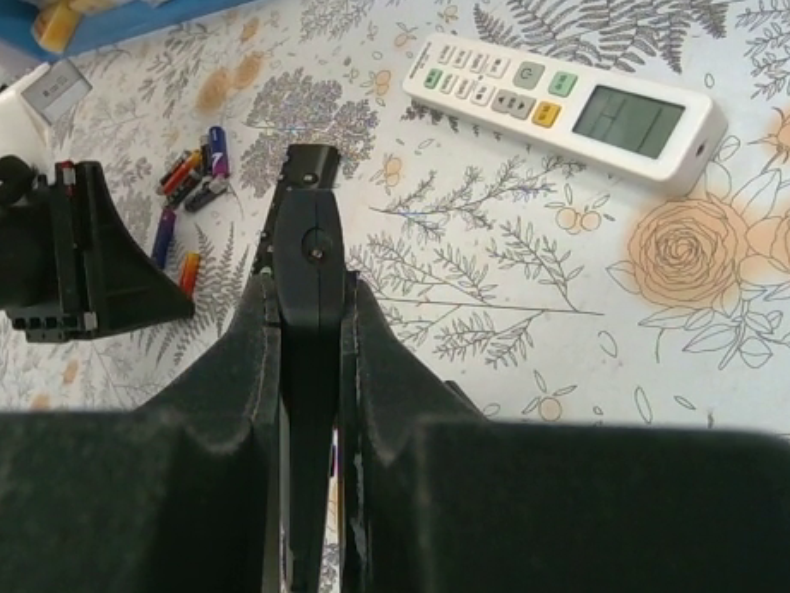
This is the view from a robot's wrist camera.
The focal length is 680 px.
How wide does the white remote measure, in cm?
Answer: 3.6
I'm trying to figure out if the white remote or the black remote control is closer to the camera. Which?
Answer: white remote
